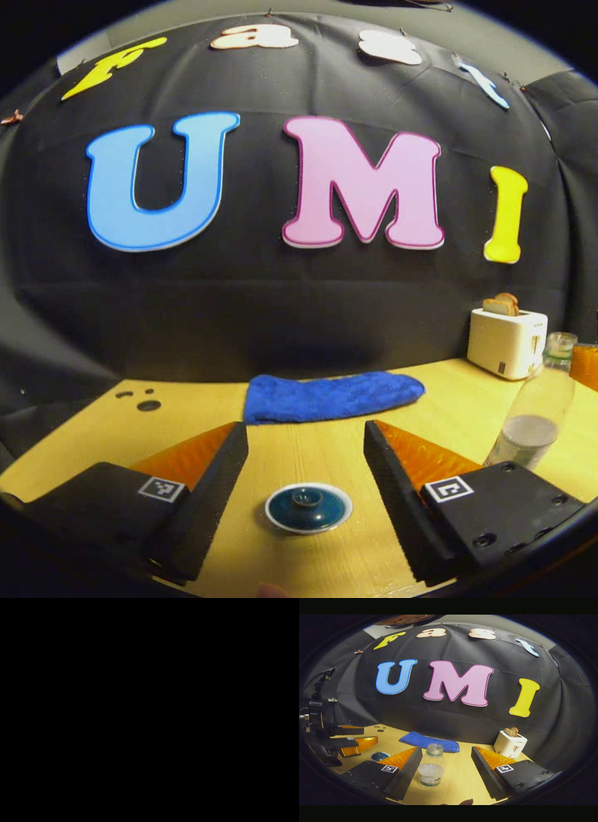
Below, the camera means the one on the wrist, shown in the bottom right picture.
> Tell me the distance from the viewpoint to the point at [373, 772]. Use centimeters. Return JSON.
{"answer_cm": 5.2}
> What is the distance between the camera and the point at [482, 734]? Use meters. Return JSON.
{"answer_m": 0.651}
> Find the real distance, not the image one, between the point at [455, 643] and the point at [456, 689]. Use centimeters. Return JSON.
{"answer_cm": 38.8}
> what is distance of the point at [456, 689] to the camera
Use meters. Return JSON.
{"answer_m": 0.616}
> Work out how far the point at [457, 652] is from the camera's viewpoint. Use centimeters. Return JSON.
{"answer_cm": 58.1}
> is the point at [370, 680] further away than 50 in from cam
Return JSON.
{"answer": false}
